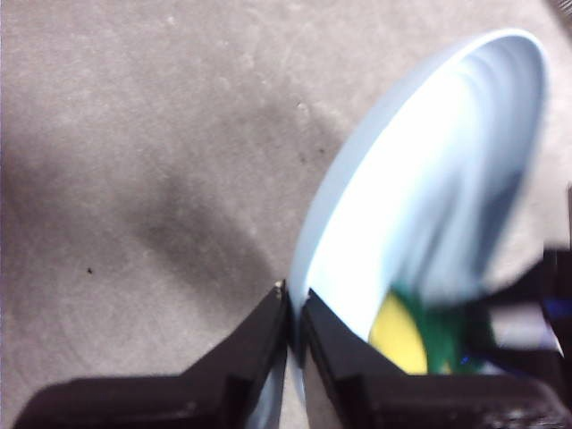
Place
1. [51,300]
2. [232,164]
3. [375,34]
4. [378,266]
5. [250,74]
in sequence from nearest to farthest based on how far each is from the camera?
[378,266] < [51,300] < [232,164] < [250,74] < [375,34]

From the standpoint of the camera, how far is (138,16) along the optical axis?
336 millimetres

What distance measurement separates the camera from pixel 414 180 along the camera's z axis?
17.0 centimetres

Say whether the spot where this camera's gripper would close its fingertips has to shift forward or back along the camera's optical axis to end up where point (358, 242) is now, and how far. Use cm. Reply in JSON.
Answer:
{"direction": "forward", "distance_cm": 2.3}

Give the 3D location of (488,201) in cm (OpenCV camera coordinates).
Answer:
(10.0, -0.7, 20.8)

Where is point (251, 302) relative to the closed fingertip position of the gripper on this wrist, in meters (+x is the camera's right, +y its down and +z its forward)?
(-0.030, 0.036, 0.161)

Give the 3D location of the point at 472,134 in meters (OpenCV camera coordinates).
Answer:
(0.079, -0.035, 0.179)

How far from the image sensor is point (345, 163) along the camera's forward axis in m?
0.12

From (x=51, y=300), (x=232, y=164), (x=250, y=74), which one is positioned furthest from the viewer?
(x=250, y=74)

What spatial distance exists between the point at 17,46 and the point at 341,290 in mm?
285

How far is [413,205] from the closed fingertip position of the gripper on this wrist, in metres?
0.08

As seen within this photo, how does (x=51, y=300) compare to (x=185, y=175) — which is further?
(x=185, y=175)

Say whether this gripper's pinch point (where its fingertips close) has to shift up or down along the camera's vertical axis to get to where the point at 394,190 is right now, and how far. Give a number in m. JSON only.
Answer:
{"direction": "up", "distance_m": 0.037}

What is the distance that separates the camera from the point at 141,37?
33.0 cm

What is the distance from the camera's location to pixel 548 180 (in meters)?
0.55

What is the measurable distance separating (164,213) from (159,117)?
79mm

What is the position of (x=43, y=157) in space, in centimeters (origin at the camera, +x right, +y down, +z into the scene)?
(-16.1, -3.7, 26.3)

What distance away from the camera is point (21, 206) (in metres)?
0.25

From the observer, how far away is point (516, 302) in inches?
8.86

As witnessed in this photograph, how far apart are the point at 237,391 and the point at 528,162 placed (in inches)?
7.41

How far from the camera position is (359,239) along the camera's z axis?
155 millimetres

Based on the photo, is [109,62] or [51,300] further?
[109,62]

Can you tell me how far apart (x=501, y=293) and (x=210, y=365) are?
0.20 meters

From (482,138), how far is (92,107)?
0.836 feet

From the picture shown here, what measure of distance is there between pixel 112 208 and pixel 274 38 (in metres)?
0.24

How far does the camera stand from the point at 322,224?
11.4 cm
